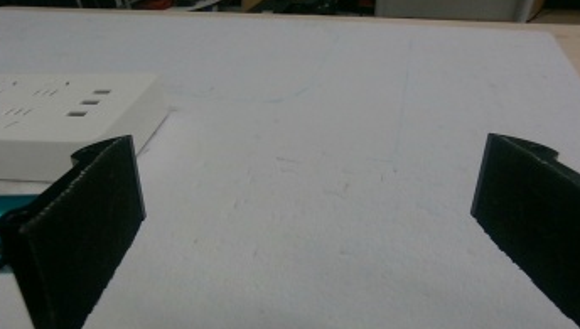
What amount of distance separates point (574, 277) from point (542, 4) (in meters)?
2.21

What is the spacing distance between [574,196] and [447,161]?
0.481 feet

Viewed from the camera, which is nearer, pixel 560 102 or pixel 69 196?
pixel 69 196

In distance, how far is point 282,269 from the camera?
0.15 metres

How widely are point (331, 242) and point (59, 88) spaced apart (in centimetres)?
20.7

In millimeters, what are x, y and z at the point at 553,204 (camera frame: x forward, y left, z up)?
(71, -50, -8)

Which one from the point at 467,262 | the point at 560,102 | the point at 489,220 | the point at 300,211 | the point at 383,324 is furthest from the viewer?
the point at 560,102

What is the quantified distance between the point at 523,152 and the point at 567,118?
0.673 ft

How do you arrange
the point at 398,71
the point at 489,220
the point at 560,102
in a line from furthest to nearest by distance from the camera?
the point at 398,71
the point at 560,102
the point at 489,220

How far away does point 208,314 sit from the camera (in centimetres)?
13.8

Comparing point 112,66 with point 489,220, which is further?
point 112,66

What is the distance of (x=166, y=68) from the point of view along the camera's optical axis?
33.8 cm

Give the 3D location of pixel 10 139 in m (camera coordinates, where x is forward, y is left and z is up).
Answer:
(0.193, 0.152, 0.014)

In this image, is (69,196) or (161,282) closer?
(69,196)

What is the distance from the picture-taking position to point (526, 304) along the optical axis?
0.452 ft

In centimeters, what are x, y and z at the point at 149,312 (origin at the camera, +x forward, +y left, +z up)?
(14.0, 5.5, -5.8)

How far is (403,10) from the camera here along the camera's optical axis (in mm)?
1722

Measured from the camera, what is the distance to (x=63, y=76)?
0.26 meters

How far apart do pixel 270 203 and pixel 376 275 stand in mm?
64

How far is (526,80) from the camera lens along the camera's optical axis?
284mm

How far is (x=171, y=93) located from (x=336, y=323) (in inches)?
8.95

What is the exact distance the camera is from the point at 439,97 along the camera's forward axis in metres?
0.27

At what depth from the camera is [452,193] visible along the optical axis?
0.19m
